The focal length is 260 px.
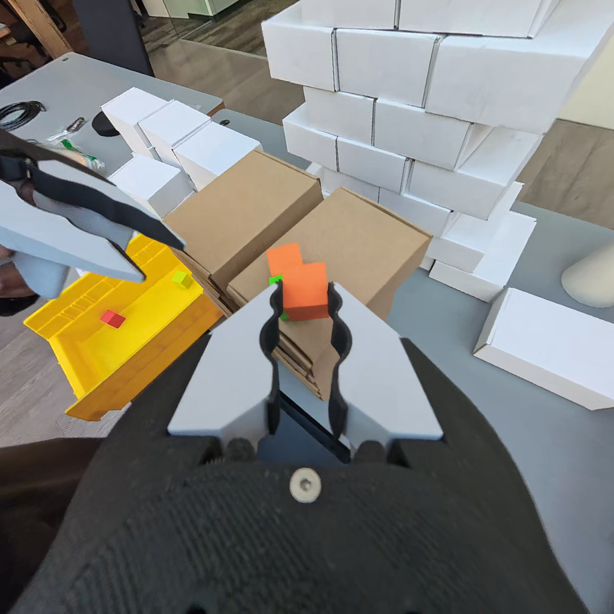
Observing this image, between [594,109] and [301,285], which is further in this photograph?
[594,109]

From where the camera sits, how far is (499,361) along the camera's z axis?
14.85 inches

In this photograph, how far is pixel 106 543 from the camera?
4.3cm

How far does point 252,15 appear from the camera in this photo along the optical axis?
3.266 meters

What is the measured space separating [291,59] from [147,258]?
1.404ft

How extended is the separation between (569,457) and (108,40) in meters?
1.975

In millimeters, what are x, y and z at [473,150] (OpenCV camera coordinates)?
(196, -184, 302)

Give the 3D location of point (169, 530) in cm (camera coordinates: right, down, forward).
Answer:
(-2.4, 3.8, 4.4)

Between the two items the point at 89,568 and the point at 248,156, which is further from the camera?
the point at 248,156

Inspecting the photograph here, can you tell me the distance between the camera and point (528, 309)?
1.223 ft

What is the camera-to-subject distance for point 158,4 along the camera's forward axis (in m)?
3.664

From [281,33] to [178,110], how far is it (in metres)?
0.396

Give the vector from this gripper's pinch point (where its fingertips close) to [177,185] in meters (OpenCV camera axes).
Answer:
(-0.288, -0.254, 0.419)

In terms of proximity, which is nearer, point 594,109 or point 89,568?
point 89,568

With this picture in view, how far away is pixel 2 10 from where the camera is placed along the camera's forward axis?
301.2cm

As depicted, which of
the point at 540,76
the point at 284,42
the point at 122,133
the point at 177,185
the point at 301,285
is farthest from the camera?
the point at 122,133

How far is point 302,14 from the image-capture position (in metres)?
0.270

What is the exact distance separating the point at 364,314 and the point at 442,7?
0.910 feet

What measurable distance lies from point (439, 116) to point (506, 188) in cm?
11.4

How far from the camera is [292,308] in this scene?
0.144m

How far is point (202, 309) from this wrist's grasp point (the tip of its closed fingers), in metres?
0.342

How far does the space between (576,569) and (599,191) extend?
6.206 feet

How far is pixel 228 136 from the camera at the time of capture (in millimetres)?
496

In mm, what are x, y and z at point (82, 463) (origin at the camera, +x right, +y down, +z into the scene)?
(-242, 169, 278)

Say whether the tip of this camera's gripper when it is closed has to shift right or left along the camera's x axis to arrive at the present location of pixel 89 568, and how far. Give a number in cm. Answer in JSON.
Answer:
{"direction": "left", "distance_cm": 3.4}

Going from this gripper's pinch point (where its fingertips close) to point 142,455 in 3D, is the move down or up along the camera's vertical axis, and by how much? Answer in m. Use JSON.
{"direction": "down", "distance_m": 0.048}

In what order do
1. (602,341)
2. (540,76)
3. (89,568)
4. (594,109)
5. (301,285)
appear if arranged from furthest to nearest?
1. (594,109)
2. (602,341)
3. (540,76)
4. (301,285)
5. (89,568)
